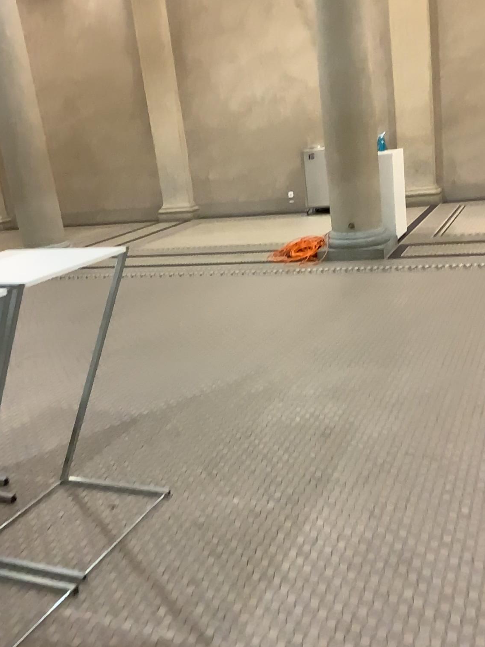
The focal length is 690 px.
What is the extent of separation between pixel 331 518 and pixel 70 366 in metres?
2.62

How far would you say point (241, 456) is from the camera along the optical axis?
3211 mm

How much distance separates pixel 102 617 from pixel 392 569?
97 cm

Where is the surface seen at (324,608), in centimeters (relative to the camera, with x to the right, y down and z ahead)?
(26, 89, 216)

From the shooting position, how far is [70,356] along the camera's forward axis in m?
4.94

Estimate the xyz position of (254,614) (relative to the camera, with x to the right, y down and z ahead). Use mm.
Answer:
(37, 918, 2173)

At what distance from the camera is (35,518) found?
9.57 feet

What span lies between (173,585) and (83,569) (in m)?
0.37

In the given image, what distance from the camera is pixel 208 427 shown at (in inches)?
140

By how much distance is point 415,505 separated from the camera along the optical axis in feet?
8.70

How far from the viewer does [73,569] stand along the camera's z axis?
2.52 meters

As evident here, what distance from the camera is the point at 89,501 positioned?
2.97 metres

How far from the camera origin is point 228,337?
4883mm

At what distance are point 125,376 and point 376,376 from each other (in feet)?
5.31

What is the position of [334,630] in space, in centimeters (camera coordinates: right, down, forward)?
(28, 92, 206)

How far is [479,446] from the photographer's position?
3.02 meters

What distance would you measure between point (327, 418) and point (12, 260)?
5.83ft
